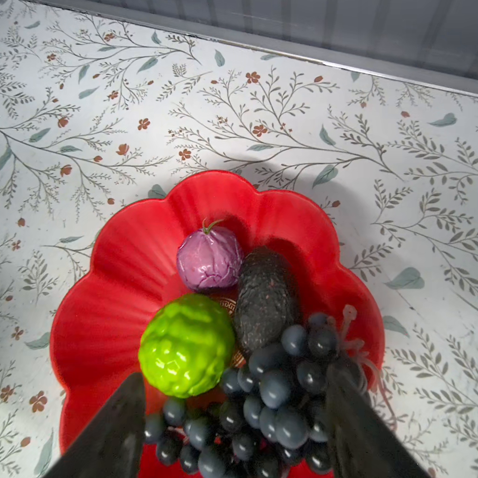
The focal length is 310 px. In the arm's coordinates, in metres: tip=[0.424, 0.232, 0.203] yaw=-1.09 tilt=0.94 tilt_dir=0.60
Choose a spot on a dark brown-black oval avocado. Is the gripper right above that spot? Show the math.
Dark brown-black oval avocado: at (266, 297)
Going straight down, the gripper lands at: (263, 383)
Offset right in the picture: about 0.002 m
Offset up in the picture: about 0.054 m
Picture right, in the arm's axes = (cos(yaw), sin(yaw)) = (cos(-1.09), sin(-1.09)) = (0.462, -0.887)
Picture up, in the arm's axes = (-sin(yaw), cos(yaw)) = (0.887, 0.462)
Move = offset right * picture right + offset up * picture up = 0.002 * (0.462, -0.887) + 0.054 * (0.887, 0.462) = (0.049, 0.023) m
New position = tip + move = (0.424, 0.232) + (0.049, 0.023) = (0.473, 0.255) m
Length of the move = sqrt(0.049^2 + 0.023^2) = 0.054 m
Lined up (within 0.02 m)? 0.054 >= 0.02, so no
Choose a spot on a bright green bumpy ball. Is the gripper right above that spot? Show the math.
Bright green bumpy ball: at (186, 345)
Going straight down, the gripper lands at: (263, 383)
Offset right in the picture: about -0.054 m
Offset up in the picture: about 0.022 m
Picture right, in the arm's axes = (cos(yaw), sin(yaw)) = (cos(-1.09), sin(-1.09)) = (0.462, -0.887)
Picture up, in the arm's axes = (-sin(yaw), cos(yaw)) = (0.887, 0.462)
Move = offset right * picture right + offset up * picture up = -0.054 * (0.462, -0.887) + 0.022 * (0.887, 0.462) = (-0.005, 0.058) m
New position = tip + move = (0.424, 0.232) + (-0.005, 0.058) = (0.419, 0.290) m
Length of the move = sqrt((-0.005)^2 + 0.058^2) = 0.058 m
Lined up (within 0.02 m)? 0.058 >= 0.02, so no
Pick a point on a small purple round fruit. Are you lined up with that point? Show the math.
Small purple round fruit: at (208, 256)
Going straight down, the gripper lands at: (263, 383)
Offset right in the picture: about -0.043 m
Offset up in the picture: about 0.086 m
Picture right, in the arm's axes = (cos(yaw), sin(yaw)) = (cos(-1.09), sin(-1.09)) = (0.462, -0.887)
Picture up, in the arm's axes = (-sin(yaw), cos(yaw)) = (0.887, 0.462)
Move = offset right * picture right + offset up * picture up = -0.043 * (0.462, -0.887) + 0.086 * (0.887, 0.462) = (0.056, 0.078) m
New position = tip + move = (0.424, 0.232) + (0.056, 0.078) = (0.480, 0.310) m
Length of the move = sqrt(0.056^2 + 0.078^2) = 0.096 m
Lined up (within 0.02 m)? 0.096 >= 0.02, so no
